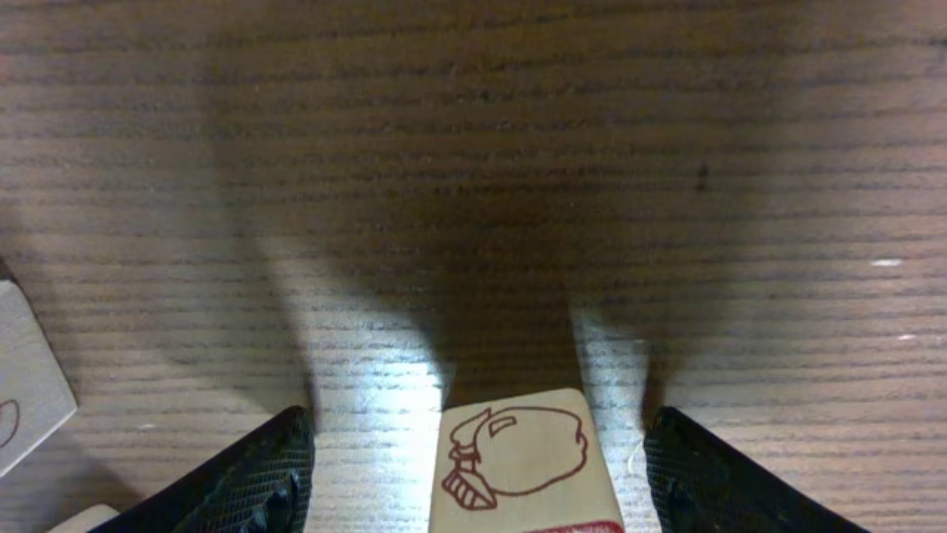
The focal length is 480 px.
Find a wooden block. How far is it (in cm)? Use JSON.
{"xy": [521, 473], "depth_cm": 7.7}
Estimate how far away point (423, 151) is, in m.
0.075
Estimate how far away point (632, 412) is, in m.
0.096
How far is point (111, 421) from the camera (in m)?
0.097
